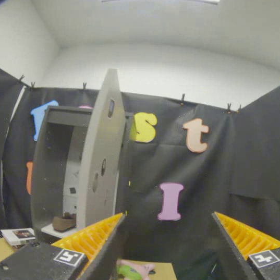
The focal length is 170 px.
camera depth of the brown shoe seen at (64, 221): 65.4 cm
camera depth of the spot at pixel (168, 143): 103.5 cm
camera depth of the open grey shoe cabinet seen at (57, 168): 80.7 cm
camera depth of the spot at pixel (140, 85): 140.1 cm
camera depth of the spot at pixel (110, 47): 161.8 cm
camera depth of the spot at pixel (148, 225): 92.3 cm
